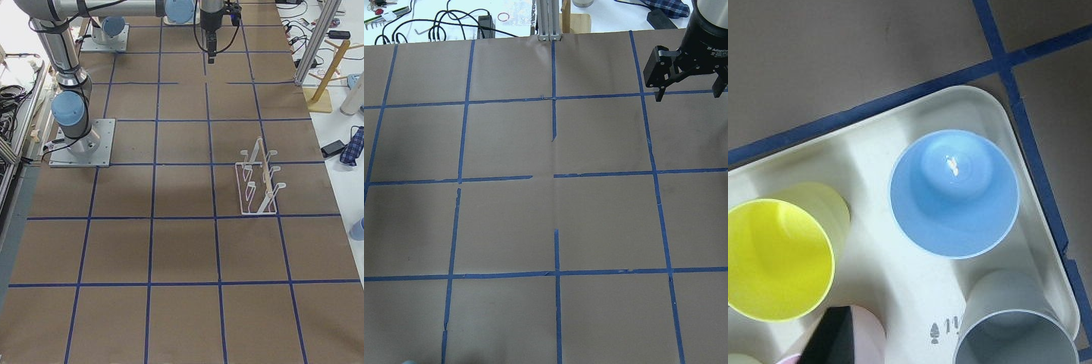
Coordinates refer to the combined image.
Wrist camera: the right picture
In reality, the IKEA cup seen at (954, 193) is 8 centimeters wide.
The depth of the yellow cup seen at (768, 251) is 33 centimeters.
